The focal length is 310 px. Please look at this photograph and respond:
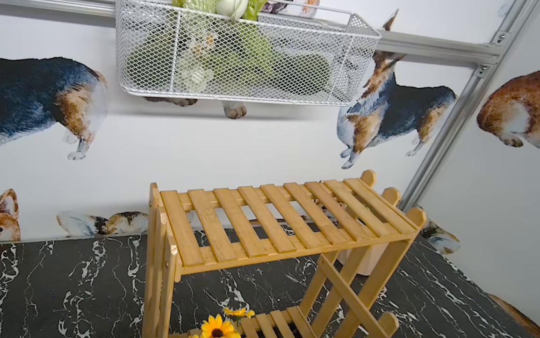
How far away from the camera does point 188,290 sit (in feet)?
1.82

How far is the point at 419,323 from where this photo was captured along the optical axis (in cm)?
66.8

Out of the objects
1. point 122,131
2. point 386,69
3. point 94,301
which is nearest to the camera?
point 94,301

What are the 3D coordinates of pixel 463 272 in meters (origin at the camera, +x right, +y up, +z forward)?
(0.477, -0.252, 0.910)

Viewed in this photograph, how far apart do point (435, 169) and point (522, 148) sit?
186mm

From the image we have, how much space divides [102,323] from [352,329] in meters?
0.39

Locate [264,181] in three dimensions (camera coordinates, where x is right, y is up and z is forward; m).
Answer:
(-0.020, -0.030, 0.764)

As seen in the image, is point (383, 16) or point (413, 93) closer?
point (383, 16)

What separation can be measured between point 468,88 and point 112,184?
857 millimetres

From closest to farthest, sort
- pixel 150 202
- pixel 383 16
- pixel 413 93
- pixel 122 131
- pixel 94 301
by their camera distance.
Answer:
pixel 150 202 → pixel 94 301 → pixel 122 131 → pixel 383 16 → pixel 413 93

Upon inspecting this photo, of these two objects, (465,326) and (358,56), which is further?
(465,326)

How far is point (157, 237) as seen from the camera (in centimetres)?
27.7

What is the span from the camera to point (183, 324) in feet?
1.62

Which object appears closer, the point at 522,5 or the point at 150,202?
the point at 150,202

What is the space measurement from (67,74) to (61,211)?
0.857 ft

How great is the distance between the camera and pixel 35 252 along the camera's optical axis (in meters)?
0.51

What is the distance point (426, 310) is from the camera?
2.310 ft

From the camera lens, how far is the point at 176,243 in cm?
23.8

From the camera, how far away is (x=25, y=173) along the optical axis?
49.4cm

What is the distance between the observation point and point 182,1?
0.43 meters

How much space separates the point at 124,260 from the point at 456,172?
84.6 centimetres

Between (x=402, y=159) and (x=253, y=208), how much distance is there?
707 mm

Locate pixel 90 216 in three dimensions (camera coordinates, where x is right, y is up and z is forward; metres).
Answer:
(-0.377, -0.091, 0.591)
